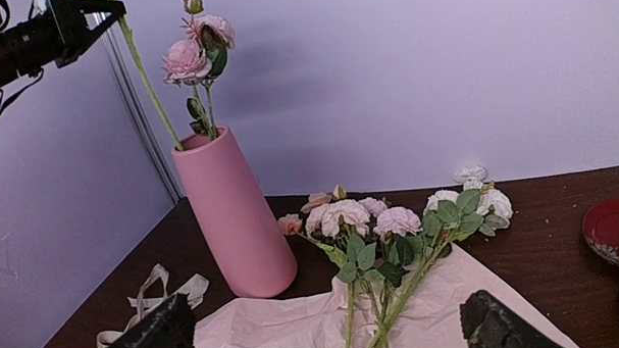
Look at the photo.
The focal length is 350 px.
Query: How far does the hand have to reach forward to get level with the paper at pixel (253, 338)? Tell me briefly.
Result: 7.6 in from the fingertips.
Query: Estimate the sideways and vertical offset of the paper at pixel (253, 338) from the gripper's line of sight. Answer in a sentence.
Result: I'd say 3.7 in to the left and 12.8 in down.
